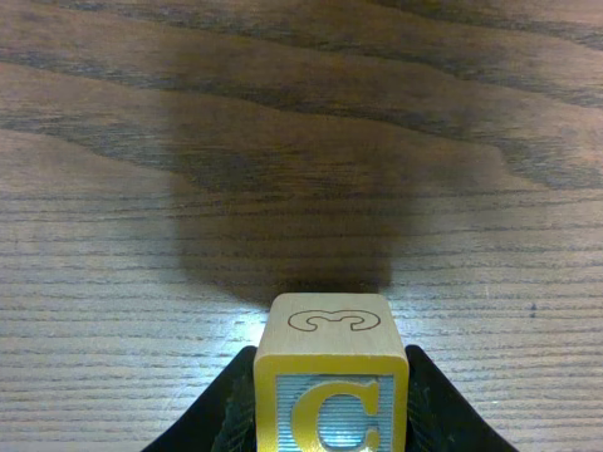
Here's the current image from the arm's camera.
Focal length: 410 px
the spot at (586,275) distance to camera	0.112 m
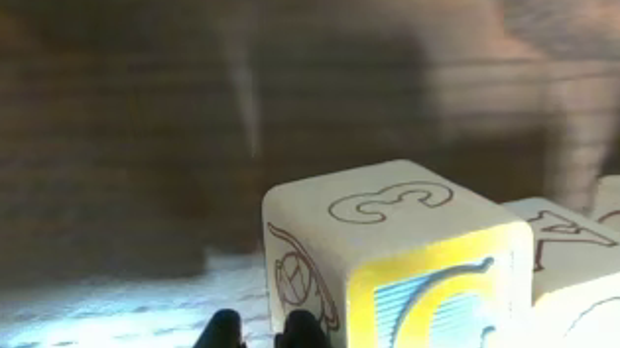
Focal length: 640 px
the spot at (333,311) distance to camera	0.086 m
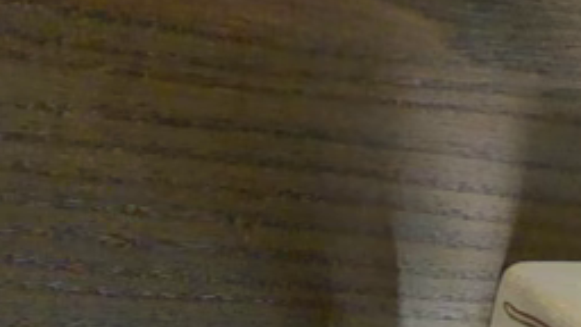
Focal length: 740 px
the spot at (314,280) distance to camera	0.098 m
